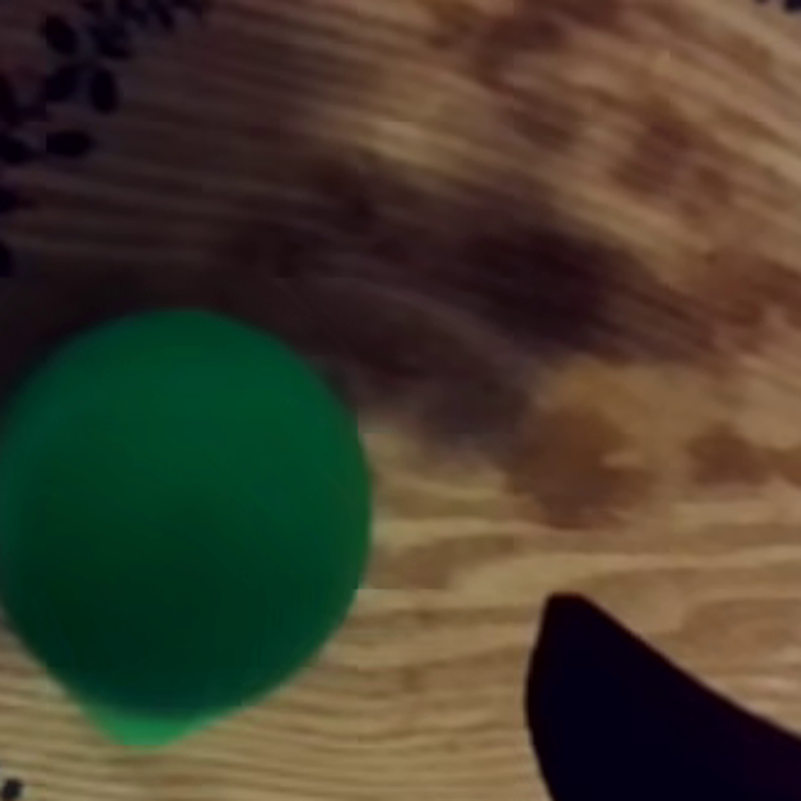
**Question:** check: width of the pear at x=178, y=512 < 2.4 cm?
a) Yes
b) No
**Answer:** b

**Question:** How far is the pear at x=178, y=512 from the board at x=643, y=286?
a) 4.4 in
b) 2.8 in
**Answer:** a

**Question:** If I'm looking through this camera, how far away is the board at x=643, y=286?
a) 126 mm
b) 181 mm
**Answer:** b

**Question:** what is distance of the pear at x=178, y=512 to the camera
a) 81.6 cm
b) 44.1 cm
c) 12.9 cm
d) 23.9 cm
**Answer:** c

